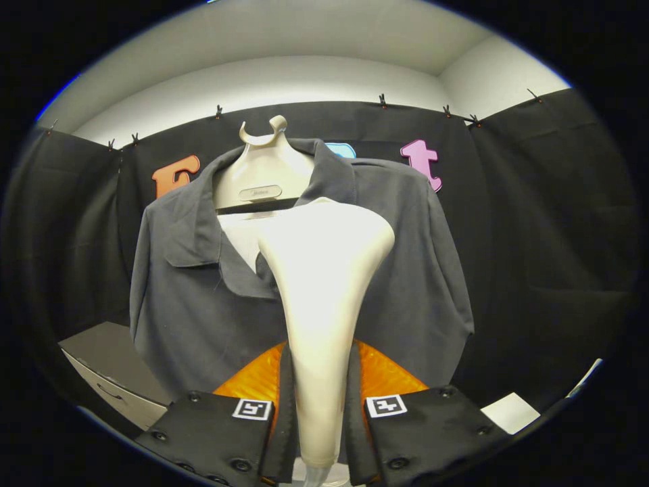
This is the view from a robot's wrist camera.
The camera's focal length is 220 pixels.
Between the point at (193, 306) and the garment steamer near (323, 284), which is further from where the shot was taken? the point at (193, 306)
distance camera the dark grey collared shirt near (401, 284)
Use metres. 0.223m
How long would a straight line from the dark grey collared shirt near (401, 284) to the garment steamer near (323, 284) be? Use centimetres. 13.1cm
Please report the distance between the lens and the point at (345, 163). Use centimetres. 23.9cm
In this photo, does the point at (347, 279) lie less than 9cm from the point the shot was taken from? no
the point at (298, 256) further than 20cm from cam no
